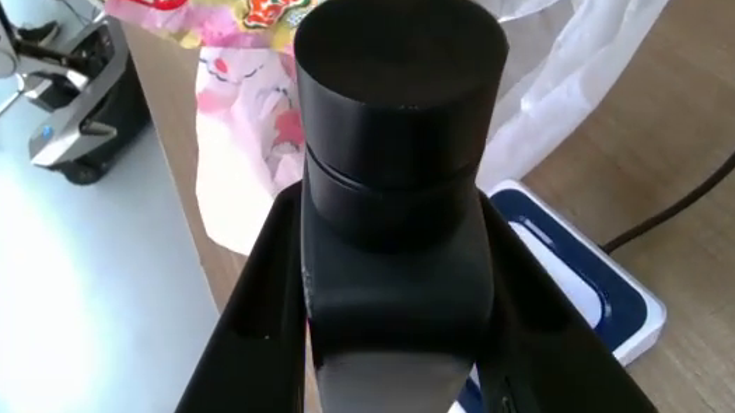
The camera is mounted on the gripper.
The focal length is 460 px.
- For this image, determine the depth of pixel (660,164). Use feet. No need to be exact.
- 1 foot
- Measure the straight-line distance from pixel (45,212) to pixel (123,340). Use feet. No need to be exact.
- 3 feet
- So how far away from us is pixel (123,340) in this picture? Use feet. No need to be exact.
- 5 feet
- is pixel (734,298) further away than 0.3 feet from cam
Answer yes or no.
- yes
- Compare pixel (703,202) with pixel (45,212): which one is closer to the camera?
- pixel (703,202)
- How far back from the lens is pixel (52,328)? Use feet. No need to be exact.
- 5 feet
